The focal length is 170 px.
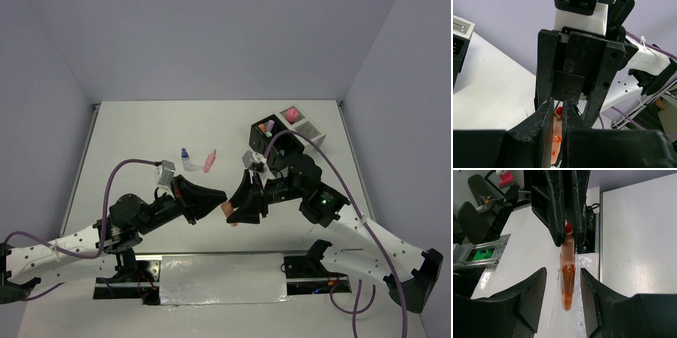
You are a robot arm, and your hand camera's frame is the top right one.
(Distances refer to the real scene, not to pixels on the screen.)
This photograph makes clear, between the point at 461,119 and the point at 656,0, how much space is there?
0.702m

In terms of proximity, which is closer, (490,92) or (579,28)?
(579,28)

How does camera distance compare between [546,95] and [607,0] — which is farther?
[546,95]

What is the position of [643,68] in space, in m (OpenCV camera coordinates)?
(0.186, -0.037, 0.406)

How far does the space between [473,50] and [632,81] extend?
1.977 feet

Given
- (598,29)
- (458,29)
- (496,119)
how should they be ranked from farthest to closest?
(458,29) > (496,119) > (598,29)

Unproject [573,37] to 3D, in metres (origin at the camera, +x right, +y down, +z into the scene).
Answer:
(0.009, -0.048, 0.178)

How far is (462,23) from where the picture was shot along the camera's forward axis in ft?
1.799

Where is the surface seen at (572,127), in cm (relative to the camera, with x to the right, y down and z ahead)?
(0.4, 2.2, 8.5)

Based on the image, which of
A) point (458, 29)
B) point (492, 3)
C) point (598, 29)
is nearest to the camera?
point (598, 29)

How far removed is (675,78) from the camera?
0.639 metres

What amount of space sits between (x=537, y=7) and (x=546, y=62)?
1.920ft

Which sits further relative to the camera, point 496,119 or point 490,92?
point 490,92

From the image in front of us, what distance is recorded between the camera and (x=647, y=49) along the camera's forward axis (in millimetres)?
378

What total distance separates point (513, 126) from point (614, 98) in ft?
1.038

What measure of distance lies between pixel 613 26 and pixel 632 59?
0.129 metres

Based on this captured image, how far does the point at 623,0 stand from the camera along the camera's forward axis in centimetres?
22.0

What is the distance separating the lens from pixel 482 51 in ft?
2.286

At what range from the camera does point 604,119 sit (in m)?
0.817

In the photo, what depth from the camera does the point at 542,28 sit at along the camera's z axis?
71.4 cm

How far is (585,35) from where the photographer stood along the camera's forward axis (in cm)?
18.3

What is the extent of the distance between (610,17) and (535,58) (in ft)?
1.935

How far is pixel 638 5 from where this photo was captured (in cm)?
58.6
